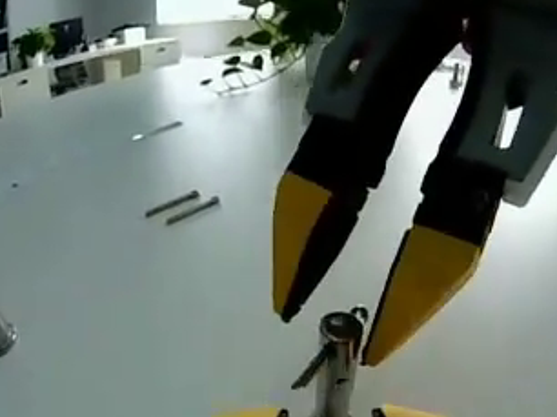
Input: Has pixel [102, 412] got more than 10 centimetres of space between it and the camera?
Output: yes
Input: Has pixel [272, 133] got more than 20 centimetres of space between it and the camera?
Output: yes
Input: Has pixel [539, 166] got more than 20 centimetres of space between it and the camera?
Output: no
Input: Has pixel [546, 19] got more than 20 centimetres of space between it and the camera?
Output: no
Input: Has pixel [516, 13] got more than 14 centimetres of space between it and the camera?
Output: no
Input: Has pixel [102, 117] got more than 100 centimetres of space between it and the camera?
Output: no
